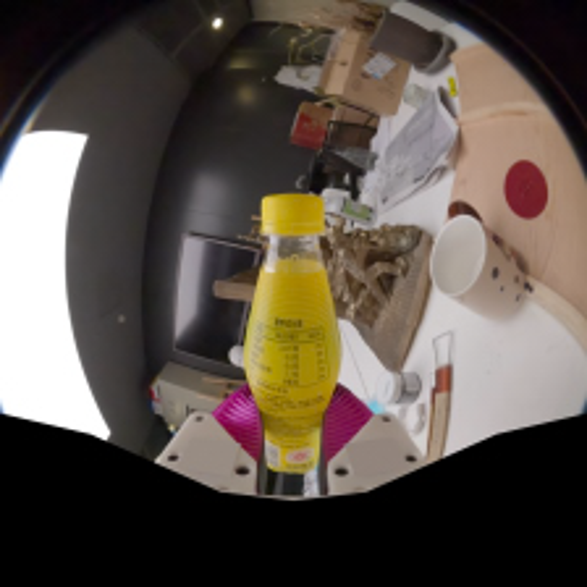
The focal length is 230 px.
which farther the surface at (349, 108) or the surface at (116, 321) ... surface at (116, 321)
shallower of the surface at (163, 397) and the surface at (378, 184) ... surface at (378, 184)
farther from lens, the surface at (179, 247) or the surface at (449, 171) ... surface at (179, 247)
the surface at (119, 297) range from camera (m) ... 2.0
